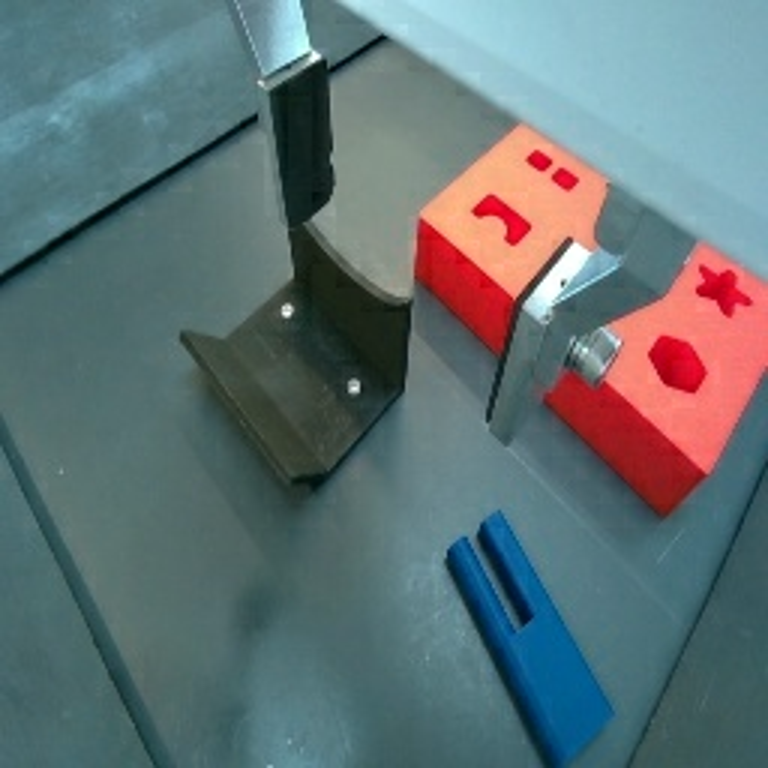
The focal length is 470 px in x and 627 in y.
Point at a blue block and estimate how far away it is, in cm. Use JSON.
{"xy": [541, 661], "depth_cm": 25.3}
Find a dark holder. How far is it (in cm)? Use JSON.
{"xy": [316, 367], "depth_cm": 34.6}
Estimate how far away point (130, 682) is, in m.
0.260
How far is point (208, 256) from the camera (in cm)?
40.5
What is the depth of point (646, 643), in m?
0.272
